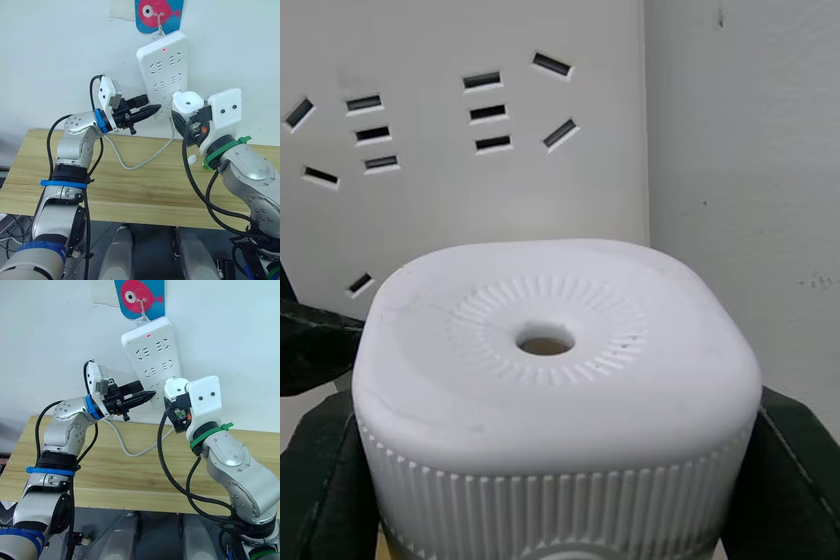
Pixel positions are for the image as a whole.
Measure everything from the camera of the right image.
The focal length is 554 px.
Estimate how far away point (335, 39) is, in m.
0.100
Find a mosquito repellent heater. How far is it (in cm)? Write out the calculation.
Pixel: (550, 406)
Opposite edges: (366, 455), (745, 455)
Apparent span = 745 - 366 = 379 px
True span ≈ 5.0 cm
Distance = focal length × true span / apparent span = 554 × 5.0 / 379 = 7.3 cm
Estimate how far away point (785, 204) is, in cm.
14.5
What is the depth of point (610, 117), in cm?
10.5
